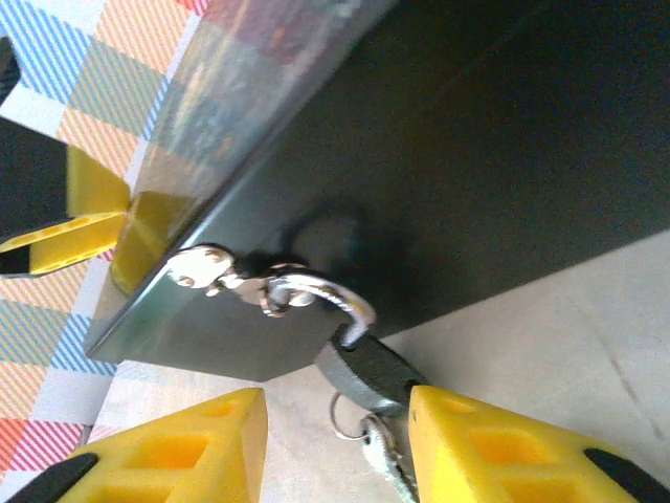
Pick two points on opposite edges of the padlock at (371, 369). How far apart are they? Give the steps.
Physical size ~ 1.8 cm
Edges: (350, 399), (388, 348)
Size in pixels = sqrt((388 - 350)**2 + (399 - 348)**2) = 64 px
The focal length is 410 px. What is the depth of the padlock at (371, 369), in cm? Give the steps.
Depth = focal length * physical size / size in pixels = 410 * 1.8 / 64 = 11.5 cm
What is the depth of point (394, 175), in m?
0.08
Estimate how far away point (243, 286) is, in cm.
10.5
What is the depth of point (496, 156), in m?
0.07
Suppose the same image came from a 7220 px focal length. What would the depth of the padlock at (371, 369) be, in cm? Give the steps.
Depth = focal length * physical size / size in pixels = 7220 * 1.8 / 64 = 203.1 cm
